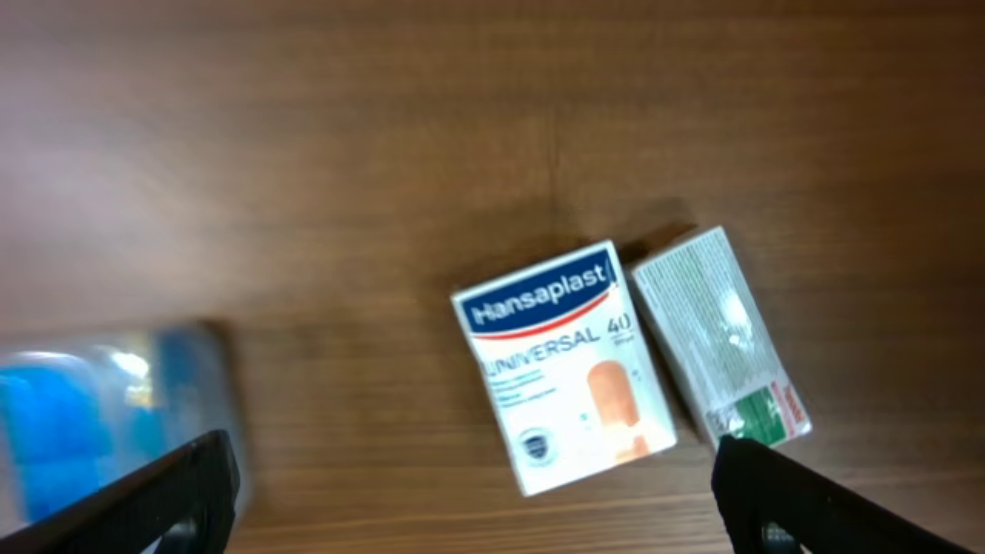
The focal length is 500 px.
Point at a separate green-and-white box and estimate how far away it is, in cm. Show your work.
Position in the image: (699, 308)
Endpoints: (672, 368), (764, 326)
Size in the image = sqrt((764 - 672)^2 + (368 - 326)^2) = 101 px
Real size: about 5.0 cm
Depth = focal length * real size / size in the image = 500 * 5.0 / 101 = 24.8 cm
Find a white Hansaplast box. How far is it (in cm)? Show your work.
Position in the image: (548, 322)
Endpoints: (530, 268), (601, 469)
Size in the image = sqrt((601 - 530)^2 + (469 - 268)^2) = 213 px
Real size: about 10.6 cm
Depth = focal length * real size / size in the image = 500 * 10.6 / 213 = 24.9 cm
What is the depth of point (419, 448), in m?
0.28
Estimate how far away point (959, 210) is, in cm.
27.6
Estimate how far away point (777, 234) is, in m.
0.27
